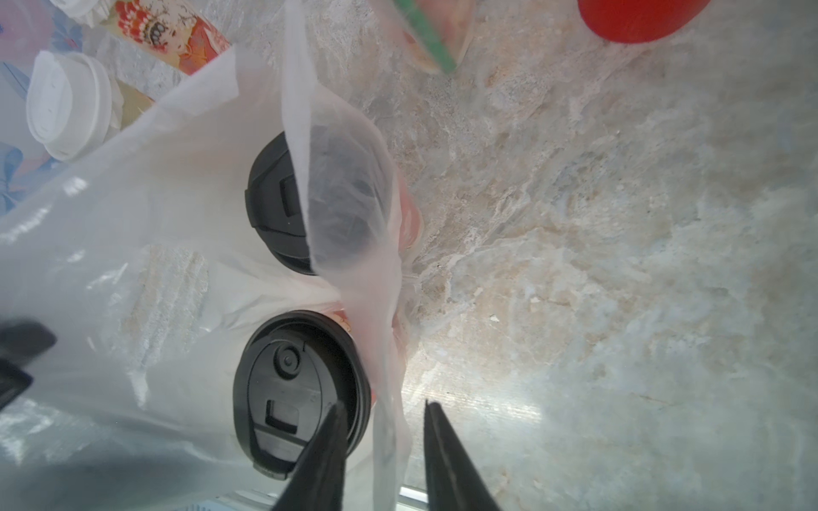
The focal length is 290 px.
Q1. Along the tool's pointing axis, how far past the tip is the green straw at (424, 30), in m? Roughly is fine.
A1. 0.23

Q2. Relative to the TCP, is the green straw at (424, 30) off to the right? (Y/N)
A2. Y

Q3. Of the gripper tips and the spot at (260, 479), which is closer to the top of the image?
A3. the gripper tips

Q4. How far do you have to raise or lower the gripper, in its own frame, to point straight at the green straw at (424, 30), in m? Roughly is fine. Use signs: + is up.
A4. 0.14

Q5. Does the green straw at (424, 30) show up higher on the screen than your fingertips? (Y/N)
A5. Y

